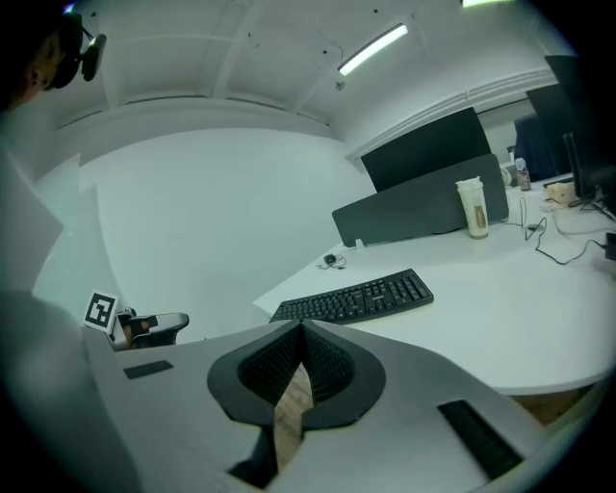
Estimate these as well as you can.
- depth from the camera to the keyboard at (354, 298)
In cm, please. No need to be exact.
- About 38 centimeters.
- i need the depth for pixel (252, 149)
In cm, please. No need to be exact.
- About 157 centimeters.
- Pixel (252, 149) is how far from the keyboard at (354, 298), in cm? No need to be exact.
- About 199 centimeters.
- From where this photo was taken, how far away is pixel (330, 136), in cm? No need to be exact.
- About 311 centimeters.
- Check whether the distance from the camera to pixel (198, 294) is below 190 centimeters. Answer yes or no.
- Yes.
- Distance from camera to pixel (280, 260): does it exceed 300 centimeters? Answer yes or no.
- No.
